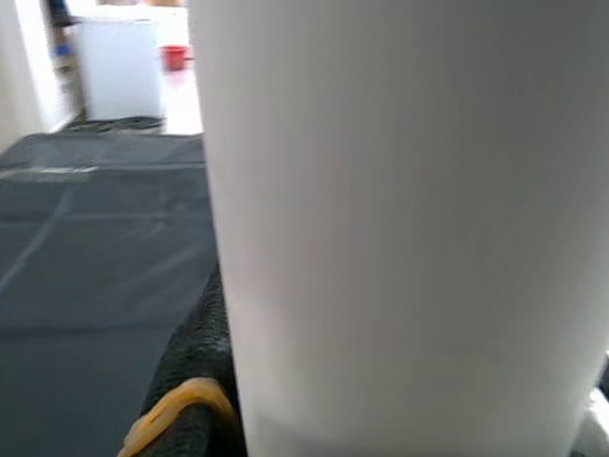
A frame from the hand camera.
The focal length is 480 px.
Between the point at <577, 309> and the point at <328, 362>, how far is it? Report lengths in cm. No need to be exact. Tell me briefly. Going straight from the point at <328, 362> to the point at <577, 309> covers 3 centimeters.
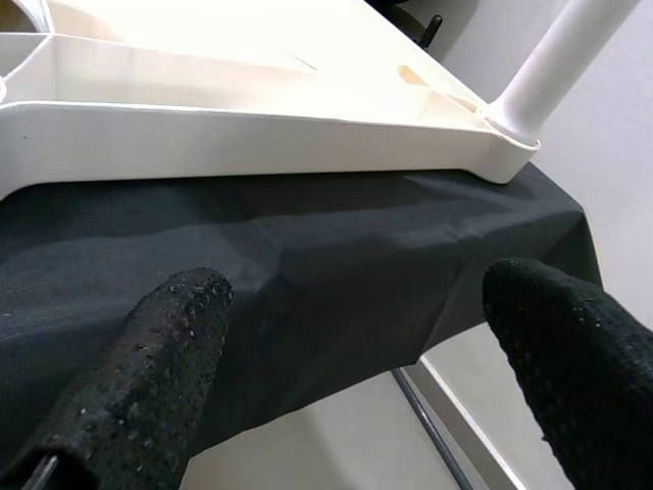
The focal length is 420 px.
Between the point at <410, 190> and the point at <138, 222>, how far is it? Report lengths in cm. No need to be exact. Tell me briefly. Going straight from the point at <138, 222> to the point at <410, 190> covers 16 centimeters.
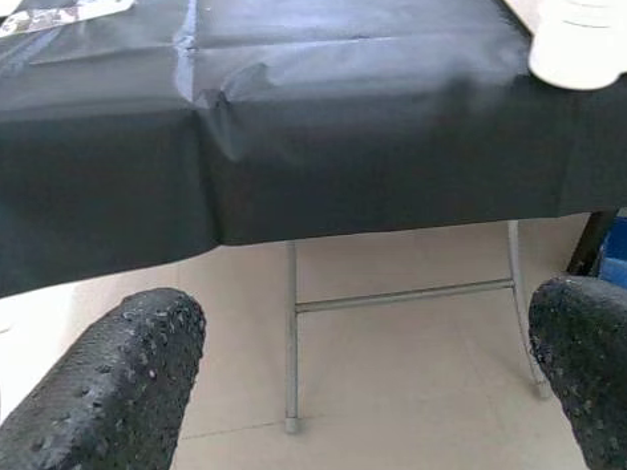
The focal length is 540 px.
Between the point at <614, 341> and the point at <76, 396>, how far is it? Report lengths in cm. No need to be exact. Tell me briefly. Going straight from the point at <76, 396> to the point at <614, 341> covers 7 centimeters.
